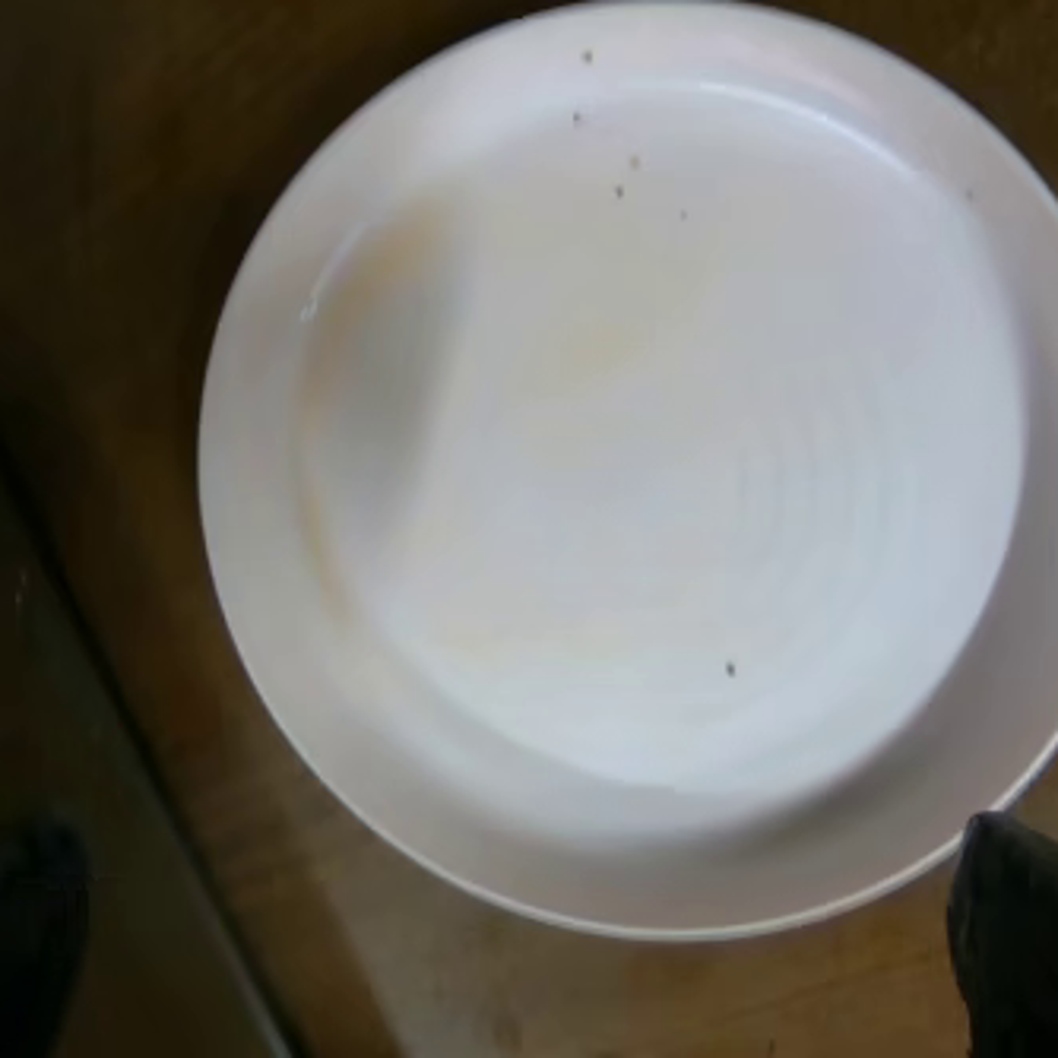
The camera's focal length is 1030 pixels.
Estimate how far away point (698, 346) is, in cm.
22.5
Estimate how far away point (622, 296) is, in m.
0.23
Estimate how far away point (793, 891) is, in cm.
22.2
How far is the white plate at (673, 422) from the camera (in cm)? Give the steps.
True size ≈ 19.8 cm
Opposite edges: (669, 1), (669, 936)
Size in the image = 936 - 1 = 935 px
Distance from the camera = focal length · true size / size in the image = 1030 · 19.8 / 935 = 21.8 cm
